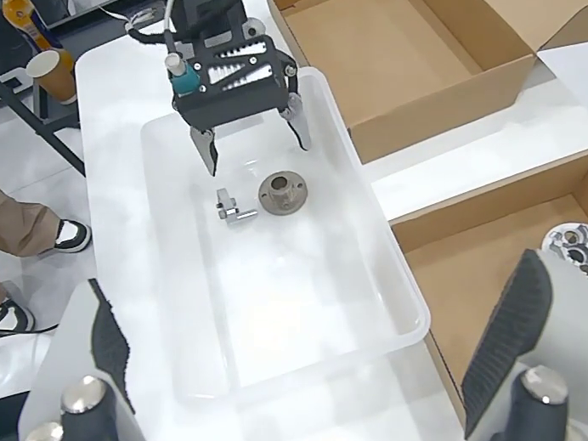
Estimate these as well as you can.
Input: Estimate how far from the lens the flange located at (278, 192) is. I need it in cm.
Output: Around 46.0 centimeters.
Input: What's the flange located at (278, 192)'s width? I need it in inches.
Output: 2.1 inches, roughly.
